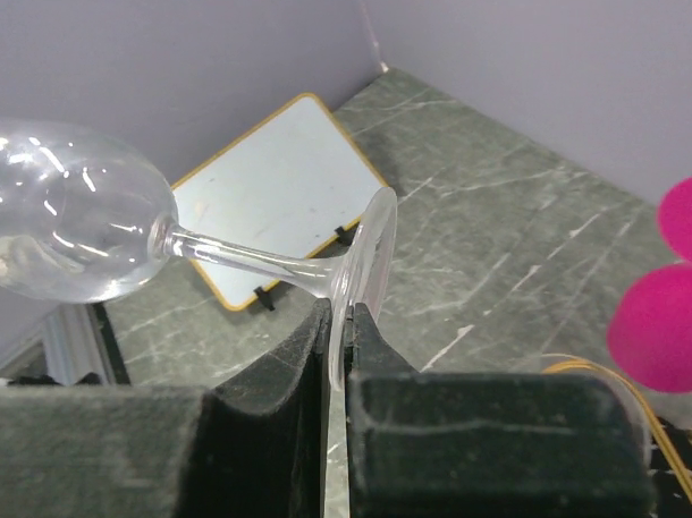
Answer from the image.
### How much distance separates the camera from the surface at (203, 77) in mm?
731

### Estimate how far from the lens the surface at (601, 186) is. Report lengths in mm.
583

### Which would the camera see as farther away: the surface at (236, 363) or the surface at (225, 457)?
surface at (236, 363)

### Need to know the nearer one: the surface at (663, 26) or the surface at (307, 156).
surface at (663, 26)

